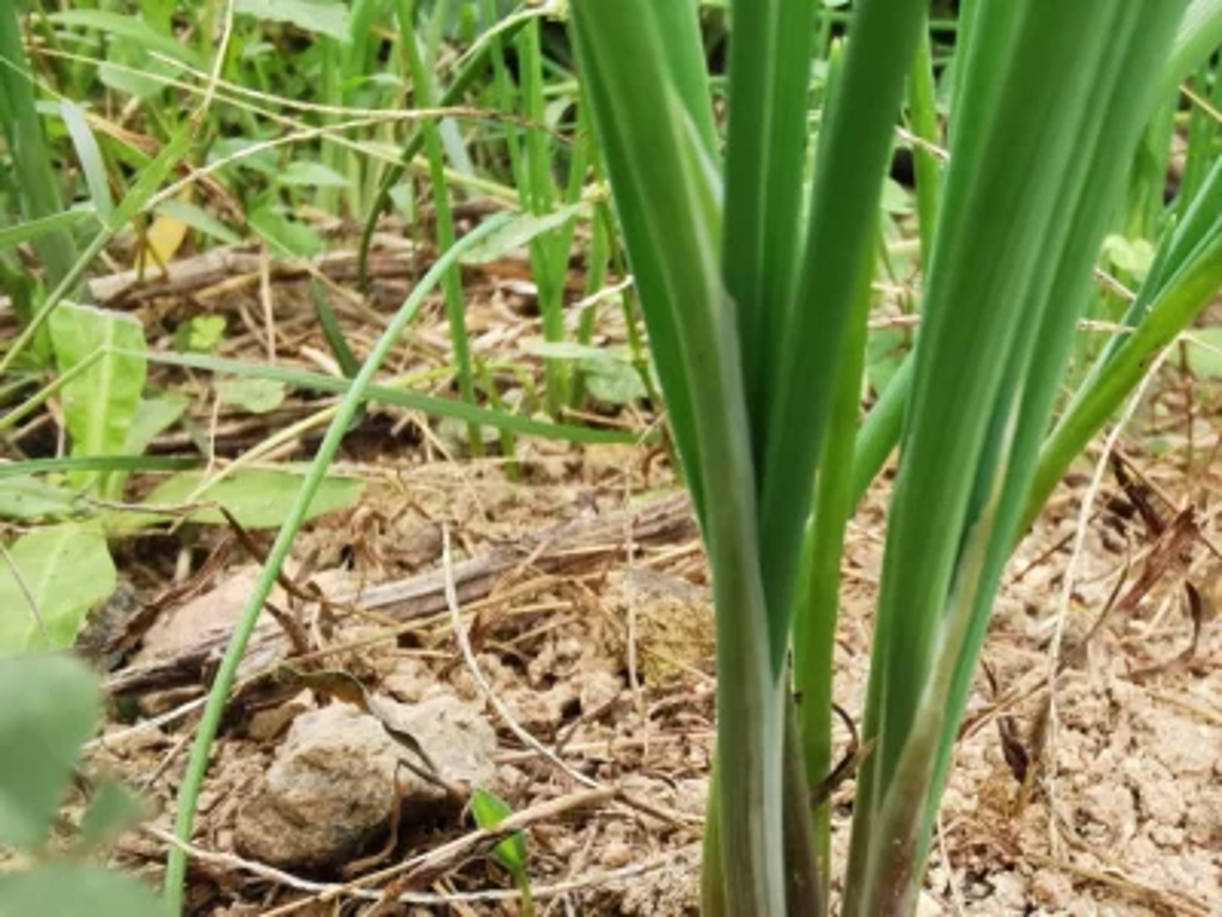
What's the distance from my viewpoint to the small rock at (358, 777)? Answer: The depth is 46.2 cm.
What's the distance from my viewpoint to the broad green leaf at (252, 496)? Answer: The depth is 57.6 cm.
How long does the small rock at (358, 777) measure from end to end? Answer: Roughly 5.6 cm at its longest.
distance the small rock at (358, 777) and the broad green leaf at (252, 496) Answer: The distance is about 13.5 cm.
